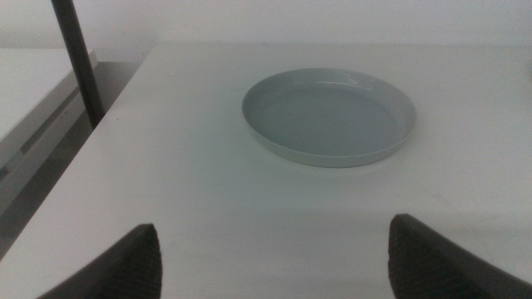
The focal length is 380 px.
Is the tool tip left of the dark pole? True or false?

false

how far ahead along the gripper direction is the dark pole
(Unit: centimeters) Tell me briefly.

32 cm more.

